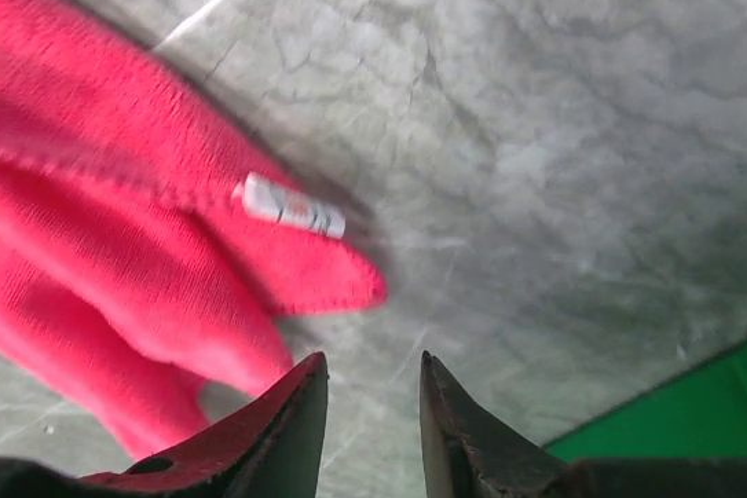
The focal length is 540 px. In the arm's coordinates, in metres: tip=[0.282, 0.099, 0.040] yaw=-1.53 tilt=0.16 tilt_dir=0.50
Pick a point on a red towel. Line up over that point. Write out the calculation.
Red towel: at (106, 260)
Spot straight below the gripper: (381, 297)
Error right in the picture ≈ -0.069 m
Error up in the picture ≈ 0.028 m
Picture right, in the arm's axes = (cos(yaw), sin(yaw)) = (cos(-1.53), sin(-1.53)) = (0.041, -0.999)
Picture up, in the arm's axes = (-sin(yaw), cos(yaw)) = (0.999, 0.041)
Move = error right × picture right + error up × picture up = -0.069 × (0.041, -0.999) + 0.028 × (0.999, 0.041) = (0.025, 0.070) m
Target = tip + move = (0.282, 0.099) + (0.025, 0.070) = (0.307, 0.169) m
Length of the move = √(0.025² + 0.070²) = 0.074 m
Lined up to begin with (within 0.02 m)? 0.074 ≥ 0.02, so no
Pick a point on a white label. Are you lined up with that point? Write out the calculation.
White label: at (267, 200)
Spot straight below the gripper: (381, 297)
Error right in the picture ≈ -0.022 m
Error up in the picture ≈ 0.049 m
Picture right, in the arm's axes = (cos(yaw), sin(yaw)) = (cos(-1.53), sin(-1.53)) = (0.041, -0.999)
Picture up, in the arm's axes = (-sin(yaw), cos(yaw)) = (0.999, 0.041)
Move = error right × picture right + error up × picture up = -0.022 × (0.041, -0.999) + 0.049 × (0.999, 0.041) = (0.048, 0.024) m
Target = tip + move = (0.282, 0.099) + (0.048, 0.024) = (0.330, 0.123) m
Length of the move = √(0.048² + 0.024²) = 0.054 m
Lined up (within 0.02 m)? 0.054 ≥ 0.02, so no
